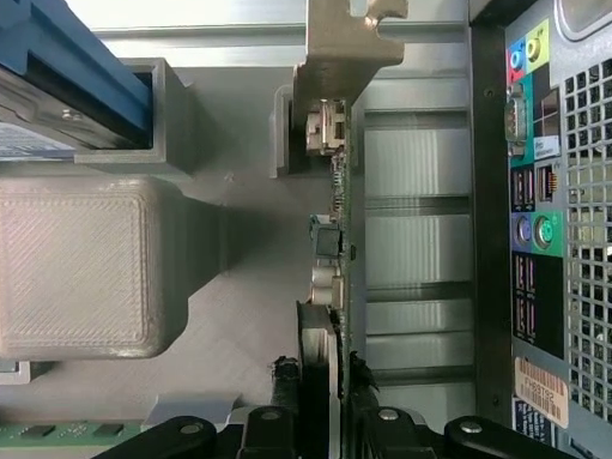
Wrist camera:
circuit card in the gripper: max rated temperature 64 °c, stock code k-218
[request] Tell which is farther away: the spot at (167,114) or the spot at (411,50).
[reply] the spot at (411,50)
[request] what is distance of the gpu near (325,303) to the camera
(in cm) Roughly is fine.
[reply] 16 centimetres
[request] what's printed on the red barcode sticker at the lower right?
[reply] the barcode sticker is whitish, not red
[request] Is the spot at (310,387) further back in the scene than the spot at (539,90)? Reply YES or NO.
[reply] NO
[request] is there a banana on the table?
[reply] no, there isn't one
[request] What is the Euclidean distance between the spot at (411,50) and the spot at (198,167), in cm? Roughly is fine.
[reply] 11 centimetres
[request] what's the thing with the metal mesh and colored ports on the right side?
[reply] a computer case
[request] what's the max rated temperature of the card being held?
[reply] 64 °c
